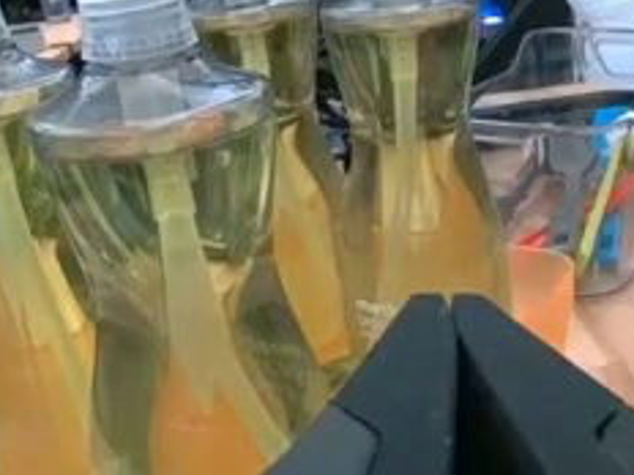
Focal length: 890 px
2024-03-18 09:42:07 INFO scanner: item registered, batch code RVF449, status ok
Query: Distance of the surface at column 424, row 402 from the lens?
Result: approximately 7.7 cm
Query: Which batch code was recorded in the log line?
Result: RVF449
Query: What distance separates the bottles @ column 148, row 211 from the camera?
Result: approximately 22.9 cm
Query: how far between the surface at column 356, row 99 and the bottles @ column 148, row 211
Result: approximately 14.1 cm
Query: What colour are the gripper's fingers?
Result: The gripper's fingers are black.
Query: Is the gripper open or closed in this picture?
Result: Closed
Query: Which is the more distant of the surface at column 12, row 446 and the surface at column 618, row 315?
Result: the surface at column 618, row 315
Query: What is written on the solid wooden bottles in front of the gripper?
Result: They're see-through, not wooden.
